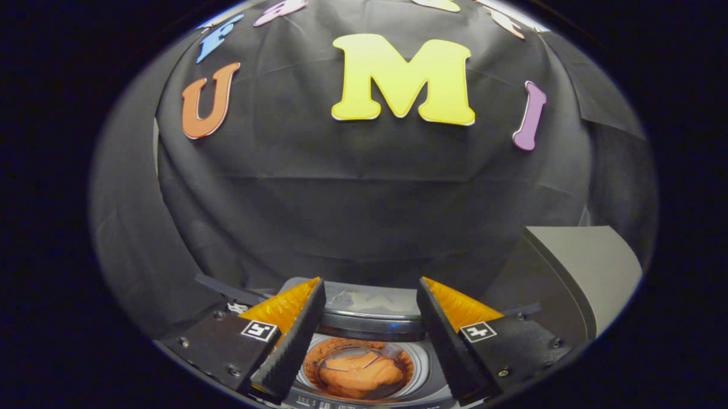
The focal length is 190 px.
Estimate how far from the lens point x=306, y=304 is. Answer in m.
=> 0.10 m
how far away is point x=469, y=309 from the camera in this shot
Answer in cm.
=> 8 cm
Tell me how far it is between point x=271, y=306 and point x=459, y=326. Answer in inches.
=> 4 in
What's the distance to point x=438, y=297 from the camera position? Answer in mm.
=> 109 mm
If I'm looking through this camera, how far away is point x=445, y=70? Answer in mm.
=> 265 mm
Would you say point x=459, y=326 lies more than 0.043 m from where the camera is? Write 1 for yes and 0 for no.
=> 1
